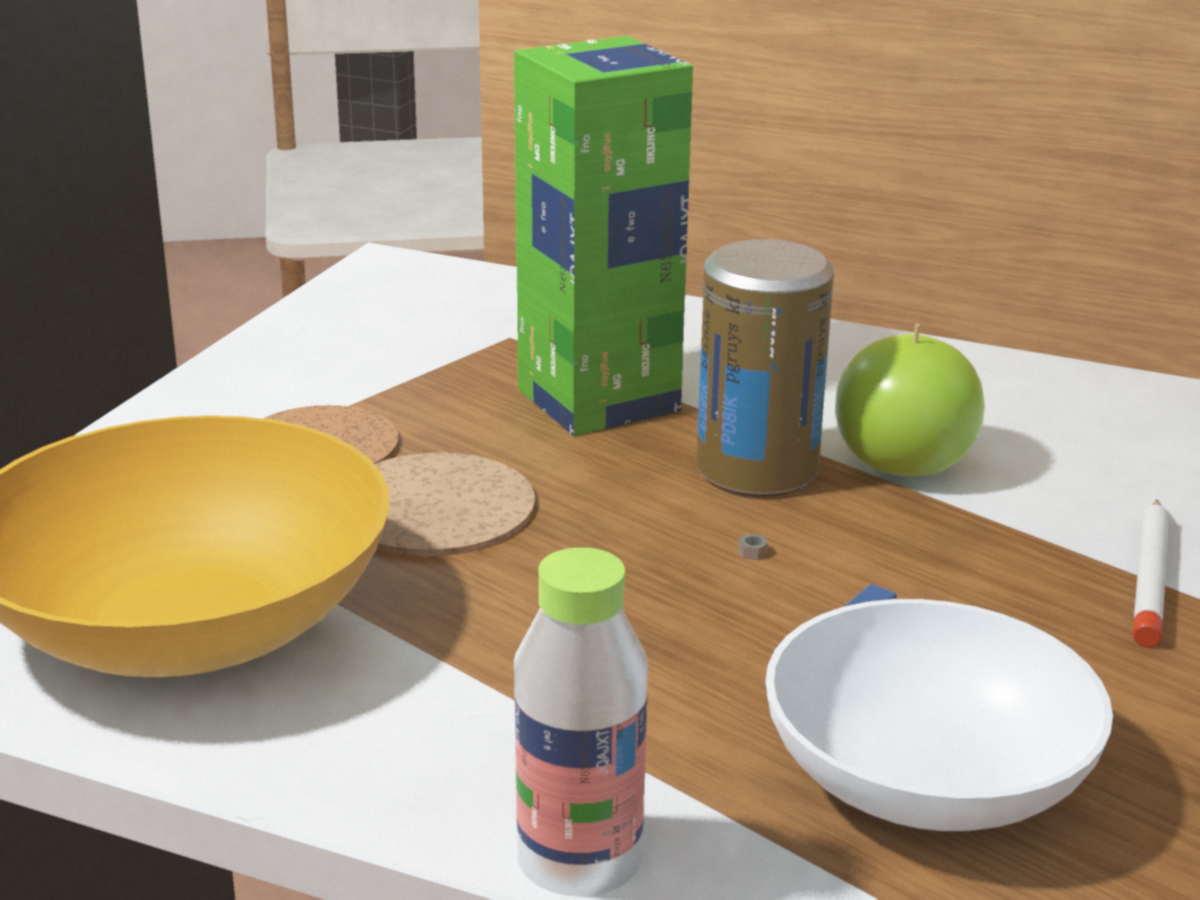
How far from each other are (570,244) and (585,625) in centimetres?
36.8

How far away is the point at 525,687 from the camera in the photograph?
62.0cm

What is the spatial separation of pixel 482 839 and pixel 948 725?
0.20m

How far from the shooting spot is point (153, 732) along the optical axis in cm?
73.7

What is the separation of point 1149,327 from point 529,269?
52.4 centimetres

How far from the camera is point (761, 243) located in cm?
91.5

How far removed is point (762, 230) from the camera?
4.466ft

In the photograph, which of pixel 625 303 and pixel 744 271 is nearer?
pixel 744 271

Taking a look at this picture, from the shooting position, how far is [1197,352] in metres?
1.27

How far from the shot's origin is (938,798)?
2.107ft

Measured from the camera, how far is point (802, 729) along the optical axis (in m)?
0.72

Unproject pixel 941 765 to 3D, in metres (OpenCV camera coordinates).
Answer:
(0.139, 0.128, 0.716)

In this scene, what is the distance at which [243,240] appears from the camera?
3.58m

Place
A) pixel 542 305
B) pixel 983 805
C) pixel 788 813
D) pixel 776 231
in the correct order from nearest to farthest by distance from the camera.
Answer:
pixel 983 805
pixel 788 813
pixel 542 305
pixel 776 231

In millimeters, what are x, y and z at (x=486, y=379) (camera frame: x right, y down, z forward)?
(-68, -42, 1051)

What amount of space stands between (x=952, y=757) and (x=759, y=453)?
23.4 cm

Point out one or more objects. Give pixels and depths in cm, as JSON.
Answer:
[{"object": "bowl", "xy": [183, 541], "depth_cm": 86.0}, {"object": "marker", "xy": [1151, 576], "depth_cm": 83.3}]
